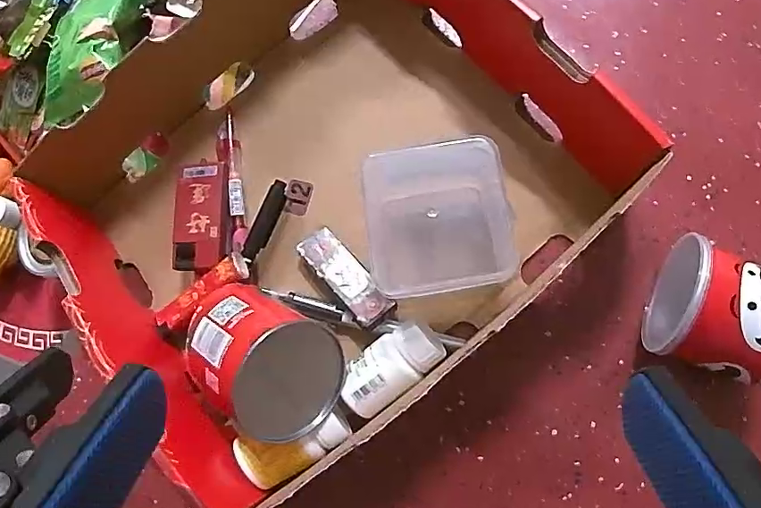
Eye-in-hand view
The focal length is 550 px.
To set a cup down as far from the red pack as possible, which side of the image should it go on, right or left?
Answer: right
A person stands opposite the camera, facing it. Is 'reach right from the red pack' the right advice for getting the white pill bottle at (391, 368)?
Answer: no
